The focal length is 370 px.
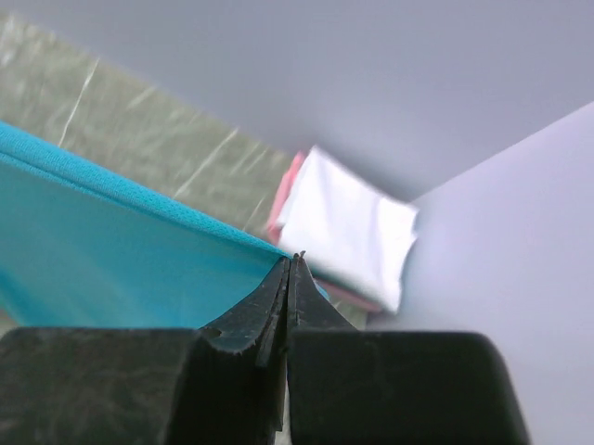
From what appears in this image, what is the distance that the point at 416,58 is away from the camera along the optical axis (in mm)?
465

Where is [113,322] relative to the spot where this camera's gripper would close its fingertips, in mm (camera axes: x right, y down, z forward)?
(-88, 31, 27)

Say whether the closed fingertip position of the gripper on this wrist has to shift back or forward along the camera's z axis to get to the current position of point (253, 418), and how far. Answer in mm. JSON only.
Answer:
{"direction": "back", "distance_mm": 86}

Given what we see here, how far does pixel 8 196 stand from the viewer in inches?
5.15

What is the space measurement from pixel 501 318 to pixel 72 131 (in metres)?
0.631

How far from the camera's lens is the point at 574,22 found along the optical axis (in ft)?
1.263

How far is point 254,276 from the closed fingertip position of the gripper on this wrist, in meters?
0.019

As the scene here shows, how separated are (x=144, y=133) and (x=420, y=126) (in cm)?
43.1

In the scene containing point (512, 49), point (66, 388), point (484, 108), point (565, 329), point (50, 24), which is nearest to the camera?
point (66, 388)

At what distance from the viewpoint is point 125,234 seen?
143mm

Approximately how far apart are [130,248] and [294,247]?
1.281 ft

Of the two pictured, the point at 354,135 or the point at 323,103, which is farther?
the point at 354,135

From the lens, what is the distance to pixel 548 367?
36.7 centimetres

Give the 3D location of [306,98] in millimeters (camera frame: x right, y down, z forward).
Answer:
(4, -189, 563)

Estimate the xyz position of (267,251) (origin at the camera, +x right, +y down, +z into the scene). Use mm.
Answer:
(-15, 13, 149)

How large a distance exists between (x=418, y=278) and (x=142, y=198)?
547 mm

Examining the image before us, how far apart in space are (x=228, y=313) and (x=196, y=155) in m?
0.550

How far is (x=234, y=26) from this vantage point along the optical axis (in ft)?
1.592

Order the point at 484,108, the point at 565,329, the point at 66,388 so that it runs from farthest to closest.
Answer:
the point at 484,108 → the point at 565,329 → the point at 66,388

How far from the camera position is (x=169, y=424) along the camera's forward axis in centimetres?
3.0

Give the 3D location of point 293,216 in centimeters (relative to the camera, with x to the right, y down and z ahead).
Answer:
(-1.6, -0.6, 55.3)

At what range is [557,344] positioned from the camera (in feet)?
1.208

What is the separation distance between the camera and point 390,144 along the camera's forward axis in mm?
606

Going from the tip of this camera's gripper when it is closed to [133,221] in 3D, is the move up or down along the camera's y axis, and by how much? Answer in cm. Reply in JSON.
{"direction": "up", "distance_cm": 1.8}

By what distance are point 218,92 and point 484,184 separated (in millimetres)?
446

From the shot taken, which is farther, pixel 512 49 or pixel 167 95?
pixel 167 95
